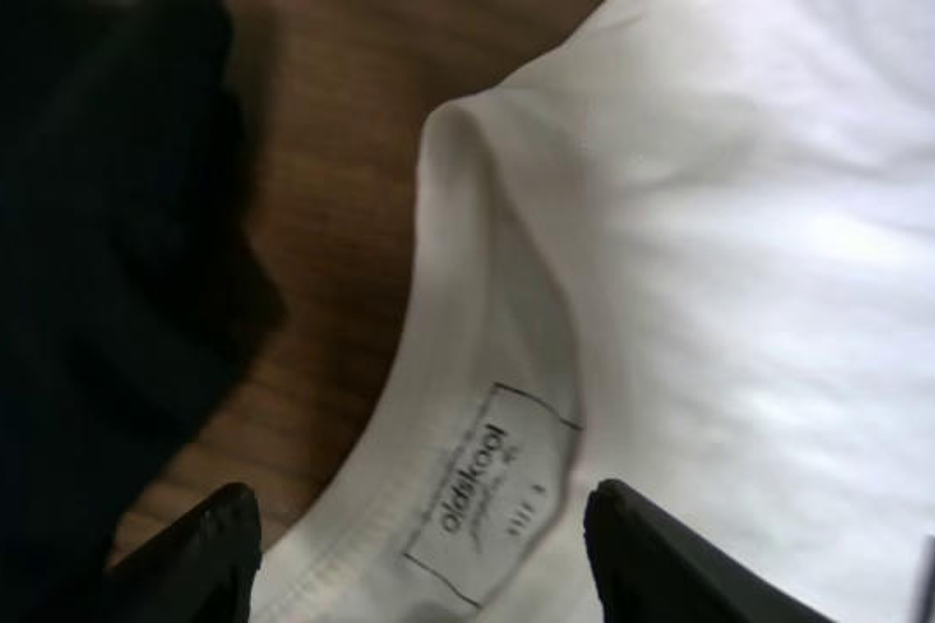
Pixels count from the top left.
What lateral offset separates the white fabric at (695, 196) from the gripper's fingertips, in centimetres? Roughly is fine.
Answer:
right by 8 cm
Tell me the along-axis distance from the gripper's tips to the white fabric. Measure in centimetres. Roughly is fine.
Answer:
10 cm
Tell me the up/down offset of the white fabric relative to the end effector's line of sight in the wrist image. Measure in centimetres. Roughly is fine.
Answer:
up by 3 cm
